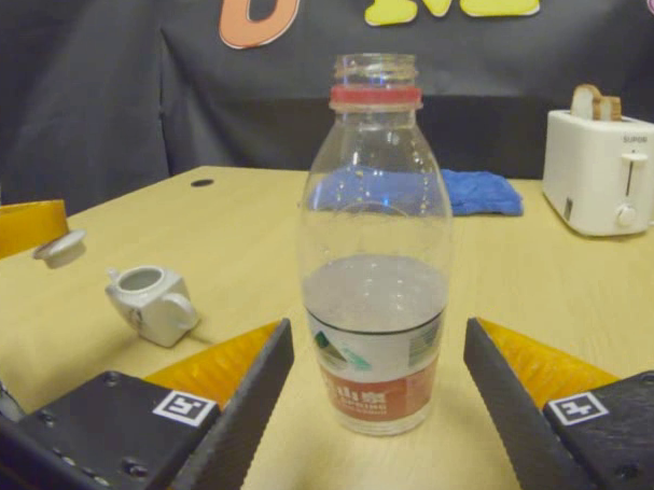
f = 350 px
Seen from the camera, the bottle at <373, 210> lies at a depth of 11 cm.
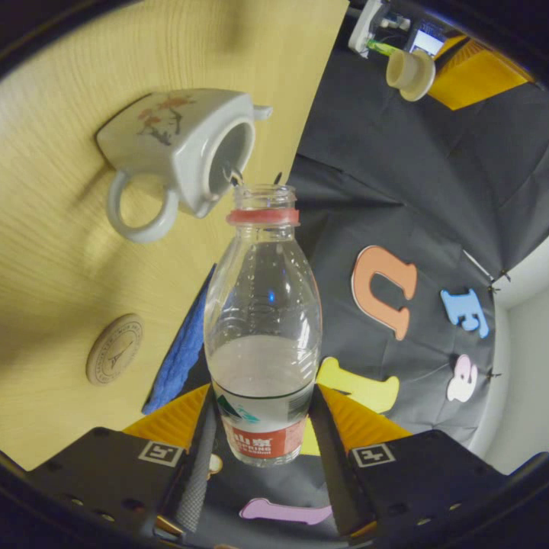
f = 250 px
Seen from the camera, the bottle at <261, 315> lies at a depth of 10 cm.
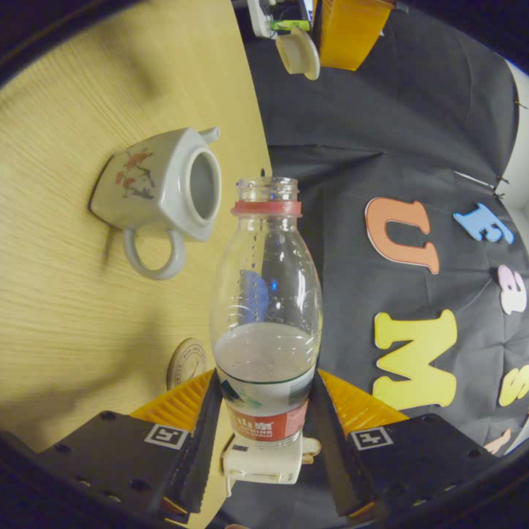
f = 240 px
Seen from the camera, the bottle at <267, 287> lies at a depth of 10 cm.
